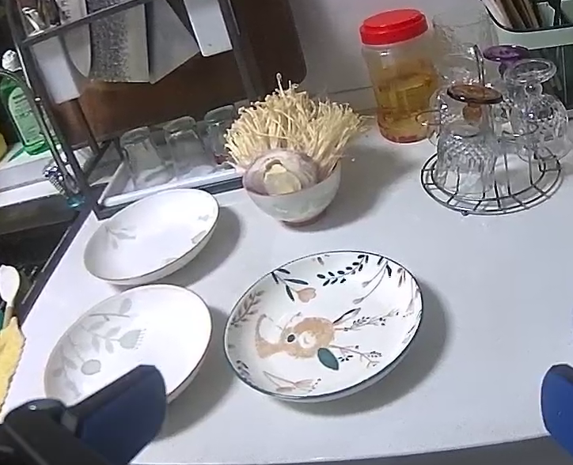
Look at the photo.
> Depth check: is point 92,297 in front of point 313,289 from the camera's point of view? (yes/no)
No.
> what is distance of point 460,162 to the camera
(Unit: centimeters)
Approximately 59.6 centimetres.
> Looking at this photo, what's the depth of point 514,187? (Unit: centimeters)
Approximately 61.7 centimetres.
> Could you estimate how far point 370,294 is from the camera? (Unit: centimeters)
Approximately 55.4 centimetres.
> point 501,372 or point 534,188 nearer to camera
Point 501,372.
